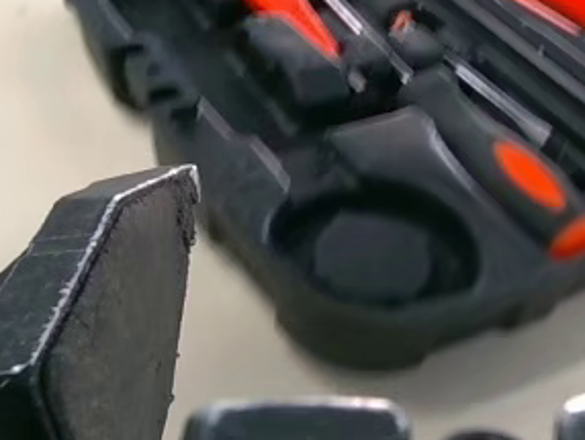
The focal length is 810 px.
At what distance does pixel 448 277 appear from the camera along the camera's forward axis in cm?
22.3

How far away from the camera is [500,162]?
248mm

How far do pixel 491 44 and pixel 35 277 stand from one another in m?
0.27

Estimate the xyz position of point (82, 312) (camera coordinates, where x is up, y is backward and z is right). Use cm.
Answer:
(-0.7, -6.7, -1.6)

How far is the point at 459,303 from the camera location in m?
0.21

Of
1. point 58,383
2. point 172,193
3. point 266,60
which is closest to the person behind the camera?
point 58,383

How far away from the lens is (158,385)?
3.43 inches

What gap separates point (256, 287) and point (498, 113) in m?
0.11

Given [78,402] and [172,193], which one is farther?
[172,193]

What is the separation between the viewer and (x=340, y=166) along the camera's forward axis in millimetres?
250

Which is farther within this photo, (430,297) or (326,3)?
(326,3)

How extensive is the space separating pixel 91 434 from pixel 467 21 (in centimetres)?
28.5

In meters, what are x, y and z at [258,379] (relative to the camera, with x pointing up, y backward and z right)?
(-0.042, -0.221, -0.008)

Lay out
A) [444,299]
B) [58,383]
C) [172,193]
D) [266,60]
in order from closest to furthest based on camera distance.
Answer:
[58,383] < [172,193] < [444,299] < [266,60]

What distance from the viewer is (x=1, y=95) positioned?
0.30 meters

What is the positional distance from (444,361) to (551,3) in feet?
0.64

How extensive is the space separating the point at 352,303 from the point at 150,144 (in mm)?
115

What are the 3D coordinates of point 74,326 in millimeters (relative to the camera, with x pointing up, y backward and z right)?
(-8, -66, -17)

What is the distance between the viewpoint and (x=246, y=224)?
0.22 metres

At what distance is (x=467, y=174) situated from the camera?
249 millimetres

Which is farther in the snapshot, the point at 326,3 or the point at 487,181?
the point at 326,3

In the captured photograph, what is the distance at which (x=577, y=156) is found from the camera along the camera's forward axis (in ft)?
0.89

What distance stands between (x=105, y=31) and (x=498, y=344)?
16.5cm
